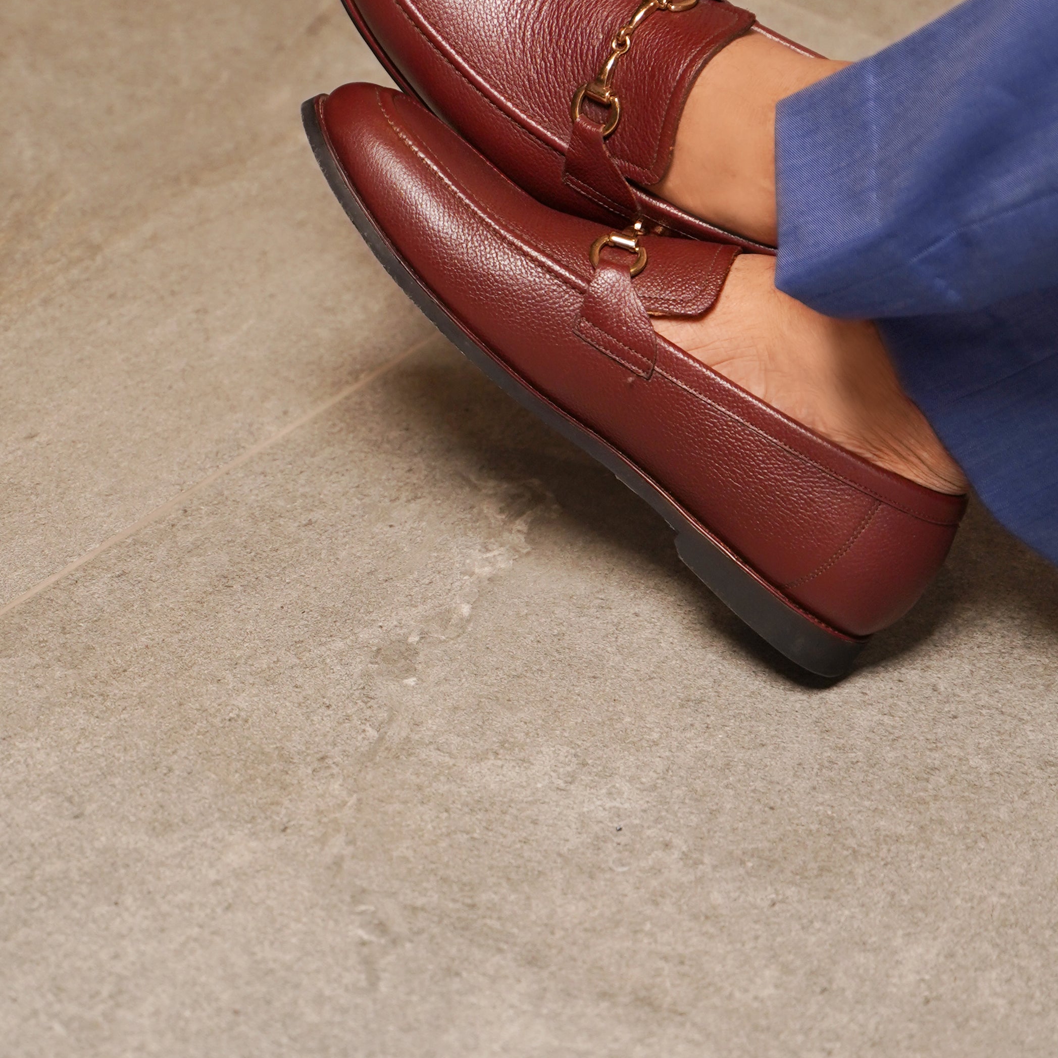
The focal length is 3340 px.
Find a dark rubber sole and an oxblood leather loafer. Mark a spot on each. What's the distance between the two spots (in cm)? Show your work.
Dark rubber sole: at (688, 531), depth ≈ 114.5 cm
Oxblood leather loafer: at (634, 380), depth ≈ 113.8 cm
Gap in the image plane ≈ 5.5 cm
Depth gap = 114.5 - 113.8 = 0.7 cm
Total distance = √(gap in the image plane² + depth gap²) = √(5.5² + 0.7²) = 5.5 cm
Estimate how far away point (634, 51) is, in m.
1.19
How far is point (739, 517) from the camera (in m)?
1.13
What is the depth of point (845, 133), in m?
1.06
